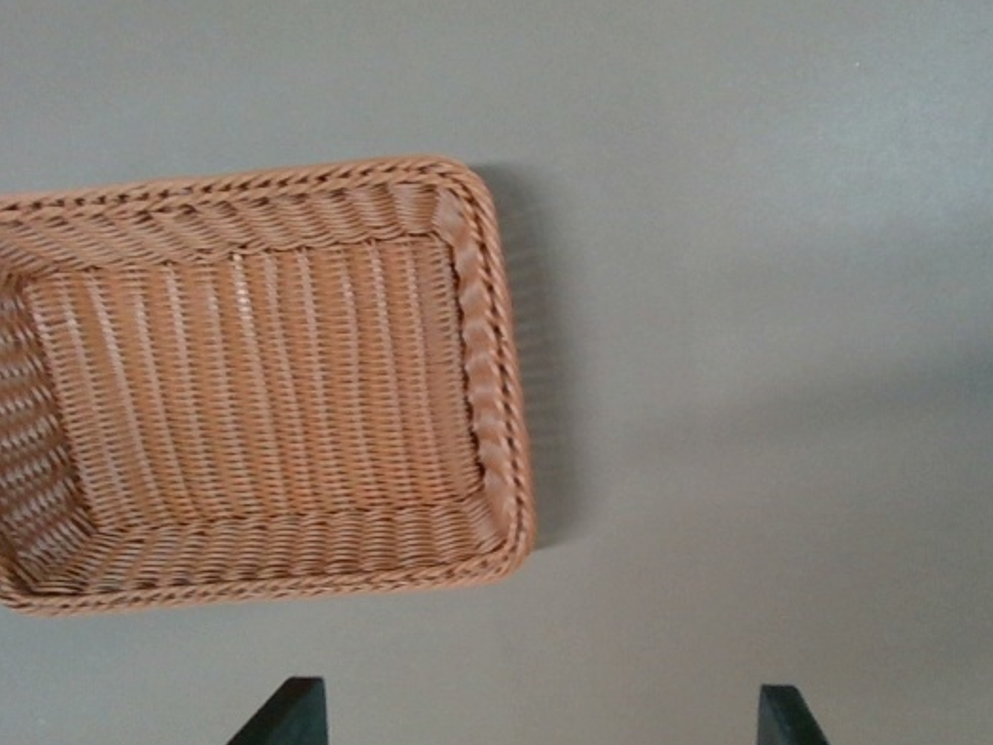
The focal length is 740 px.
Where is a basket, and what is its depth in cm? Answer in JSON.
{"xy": [249, 389], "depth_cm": 47.4}
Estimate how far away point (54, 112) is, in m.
0.439
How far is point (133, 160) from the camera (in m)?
0.445
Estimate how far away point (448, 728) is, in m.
0.534
